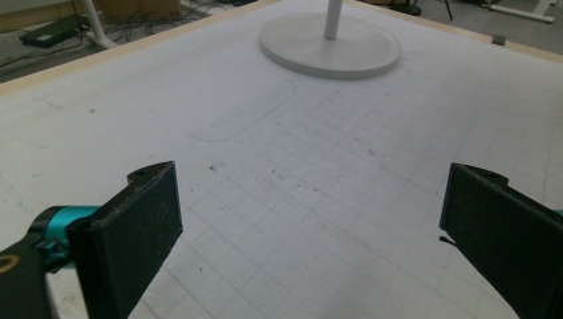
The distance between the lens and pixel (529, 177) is 10 in.
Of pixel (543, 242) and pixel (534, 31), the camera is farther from pixel (534, 31).
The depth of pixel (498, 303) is 7 in.
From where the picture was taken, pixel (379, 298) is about 7 in away.
